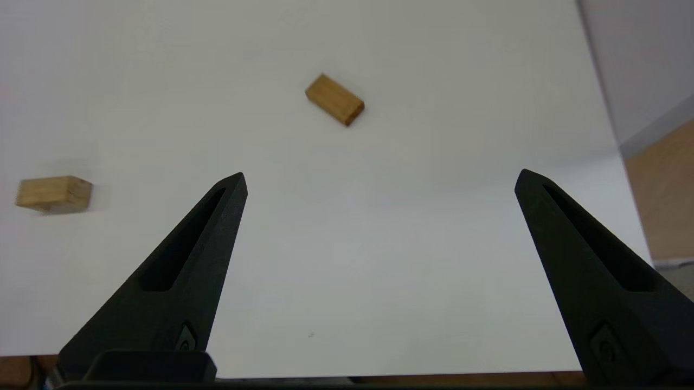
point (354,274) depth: 32.3 centimetres
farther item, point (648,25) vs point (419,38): point (419,38)
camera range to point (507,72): 36.3 centimetres
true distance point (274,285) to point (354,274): 7.6 centimetres
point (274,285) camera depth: 32.9 centimetres
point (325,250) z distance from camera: 33.2 centimetres
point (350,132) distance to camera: 36.4 centimetres
